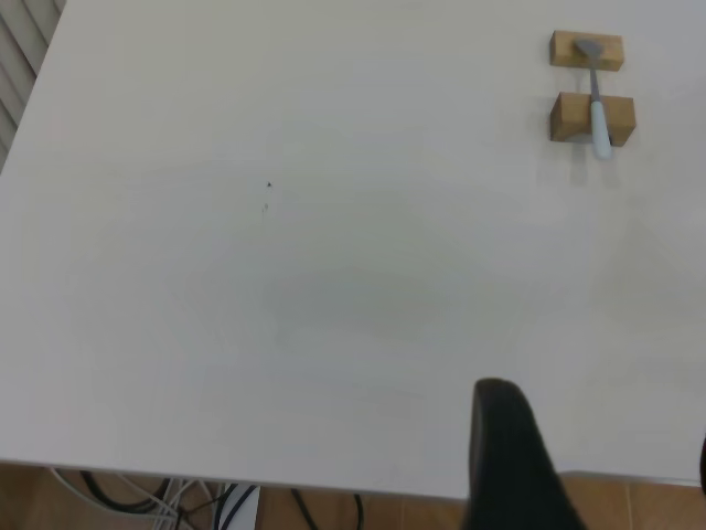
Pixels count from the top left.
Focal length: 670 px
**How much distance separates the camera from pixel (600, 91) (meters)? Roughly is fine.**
0.63 m

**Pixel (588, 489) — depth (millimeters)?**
1353 mm

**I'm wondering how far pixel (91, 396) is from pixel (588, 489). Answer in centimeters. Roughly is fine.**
114 cm

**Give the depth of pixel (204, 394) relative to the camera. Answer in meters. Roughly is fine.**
0.48 m

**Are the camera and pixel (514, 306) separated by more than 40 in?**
no

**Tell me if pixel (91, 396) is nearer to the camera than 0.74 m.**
yes

